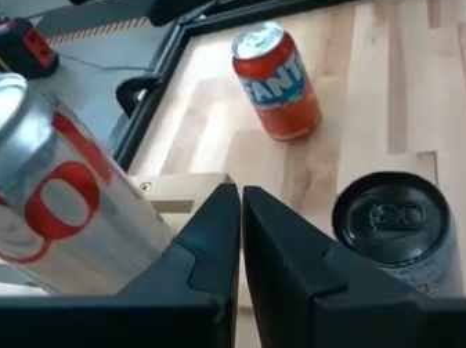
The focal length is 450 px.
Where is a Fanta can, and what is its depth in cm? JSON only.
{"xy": [277, 80], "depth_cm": 43.4}
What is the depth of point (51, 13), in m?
3.85
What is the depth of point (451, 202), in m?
0.37
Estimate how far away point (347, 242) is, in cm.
21.9
